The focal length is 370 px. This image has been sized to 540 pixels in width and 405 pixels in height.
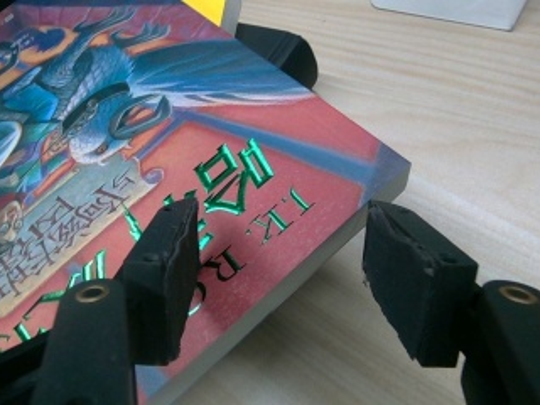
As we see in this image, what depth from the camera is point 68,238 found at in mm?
106

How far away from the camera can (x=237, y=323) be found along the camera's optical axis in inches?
3.36

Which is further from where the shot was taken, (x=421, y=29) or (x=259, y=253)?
(x=421, y=29)

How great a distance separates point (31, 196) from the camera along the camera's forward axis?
123 millimetres

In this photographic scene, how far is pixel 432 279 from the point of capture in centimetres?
6.8

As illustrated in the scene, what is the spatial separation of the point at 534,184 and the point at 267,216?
133 millimetres

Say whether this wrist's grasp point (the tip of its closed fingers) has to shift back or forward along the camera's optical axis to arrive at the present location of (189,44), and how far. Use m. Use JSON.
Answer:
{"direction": "forward", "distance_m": 0.032}

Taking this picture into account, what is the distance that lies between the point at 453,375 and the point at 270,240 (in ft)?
0.320

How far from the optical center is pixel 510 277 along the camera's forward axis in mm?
147

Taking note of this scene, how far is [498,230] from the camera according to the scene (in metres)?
0.156

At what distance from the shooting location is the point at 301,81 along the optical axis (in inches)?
7.62

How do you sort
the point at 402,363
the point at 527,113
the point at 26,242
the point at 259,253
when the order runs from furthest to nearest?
the point at 527,113
the point at 402,363
the point at 26,242
the point at 259,253

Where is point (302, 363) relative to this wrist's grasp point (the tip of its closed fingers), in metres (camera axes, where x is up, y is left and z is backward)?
(-0.059, -0.010, -0.037)

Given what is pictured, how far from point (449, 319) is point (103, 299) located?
6.4 centimetres

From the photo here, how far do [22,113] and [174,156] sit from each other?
96 millimetres

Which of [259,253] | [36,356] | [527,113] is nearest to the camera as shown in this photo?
[36,356]

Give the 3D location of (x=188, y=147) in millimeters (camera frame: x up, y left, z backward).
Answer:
(17, 25, -111)

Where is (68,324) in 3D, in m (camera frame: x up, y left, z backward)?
(-0.019, 0.031, -0.055)

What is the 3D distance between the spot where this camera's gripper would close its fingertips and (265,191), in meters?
0.020

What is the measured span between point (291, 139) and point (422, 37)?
15.9 centimetres

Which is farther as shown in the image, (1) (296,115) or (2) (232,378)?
(2) (232,378)

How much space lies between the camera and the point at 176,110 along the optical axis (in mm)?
123

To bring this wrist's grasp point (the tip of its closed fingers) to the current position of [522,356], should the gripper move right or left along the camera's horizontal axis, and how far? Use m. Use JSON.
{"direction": "right", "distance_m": 0.032}

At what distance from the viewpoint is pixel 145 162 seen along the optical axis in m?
0.113

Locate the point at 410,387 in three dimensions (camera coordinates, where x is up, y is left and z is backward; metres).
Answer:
(-0.068, -0.052, -0.138)

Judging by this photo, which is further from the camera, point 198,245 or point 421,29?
point 421,29

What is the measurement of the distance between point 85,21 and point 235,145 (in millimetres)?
132
